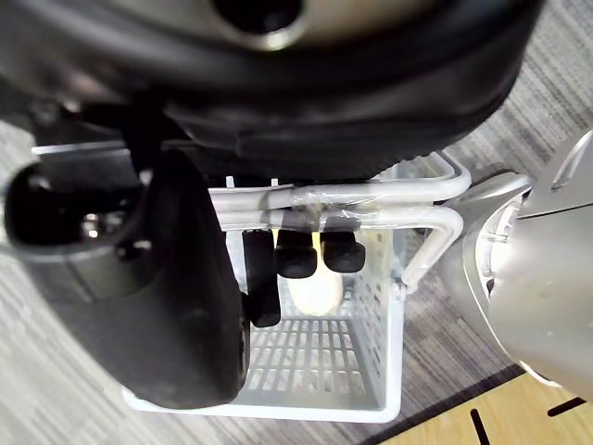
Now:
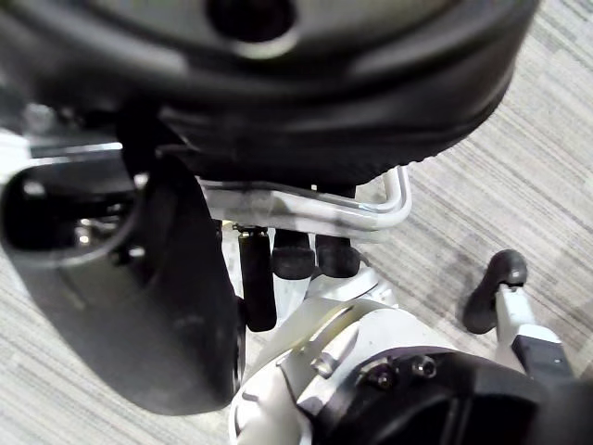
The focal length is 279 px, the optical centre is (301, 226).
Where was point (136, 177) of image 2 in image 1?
moved
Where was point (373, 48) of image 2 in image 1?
on the gripper
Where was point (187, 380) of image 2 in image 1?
on the gripper
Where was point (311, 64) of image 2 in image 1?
on the gripper
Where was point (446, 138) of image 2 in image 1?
on the gripper
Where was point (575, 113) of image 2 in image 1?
out of view
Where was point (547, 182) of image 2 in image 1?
out of view
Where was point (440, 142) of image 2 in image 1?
on the gripper
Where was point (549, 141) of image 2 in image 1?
out of view
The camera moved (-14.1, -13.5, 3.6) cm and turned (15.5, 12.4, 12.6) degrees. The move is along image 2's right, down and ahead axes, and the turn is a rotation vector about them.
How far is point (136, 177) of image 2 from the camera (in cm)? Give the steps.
Match in image 1: it moved, so can't triangulate
Depth by eye ~ 4.6 cm
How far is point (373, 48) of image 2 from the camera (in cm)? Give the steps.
Match in image 1: it moves with the camera, so can't triangulate
Depth by eye ~ 4.2 cm
